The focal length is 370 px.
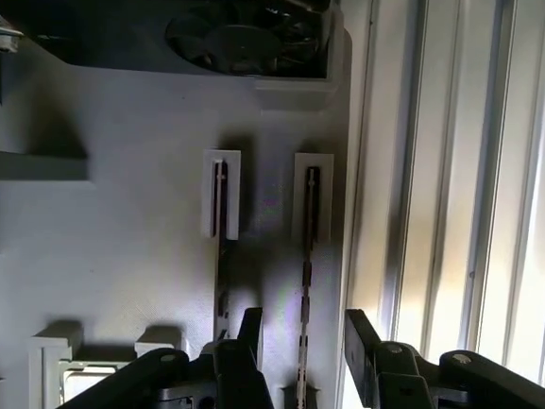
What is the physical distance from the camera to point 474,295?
17.3cm

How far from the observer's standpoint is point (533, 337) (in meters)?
0.175

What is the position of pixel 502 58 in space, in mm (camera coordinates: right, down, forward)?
(103, -66, 163)

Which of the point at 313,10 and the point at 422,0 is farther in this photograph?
the point at 422,0

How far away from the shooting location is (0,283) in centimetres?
17.3

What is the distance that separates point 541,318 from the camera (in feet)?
0.570

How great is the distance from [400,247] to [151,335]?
0.120 metres

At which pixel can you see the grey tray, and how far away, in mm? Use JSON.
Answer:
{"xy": [119, 210], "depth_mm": 169}

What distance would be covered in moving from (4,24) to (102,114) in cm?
4.8

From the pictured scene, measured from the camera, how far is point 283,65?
131mm

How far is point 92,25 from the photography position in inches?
4.25

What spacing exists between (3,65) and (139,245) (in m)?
0.099

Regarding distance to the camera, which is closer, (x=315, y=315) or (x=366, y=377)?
(x=366, y=377)

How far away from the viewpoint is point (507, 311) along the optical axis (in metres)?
0.174

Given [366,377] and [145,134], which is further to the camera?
[145,134]

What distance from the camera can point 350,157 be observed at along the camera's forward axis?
0.551 feet

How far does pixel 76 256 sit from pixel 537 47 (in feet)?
0.750

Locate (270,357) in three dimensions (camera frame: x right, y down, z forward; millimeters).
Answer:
(-1, 71, 173)
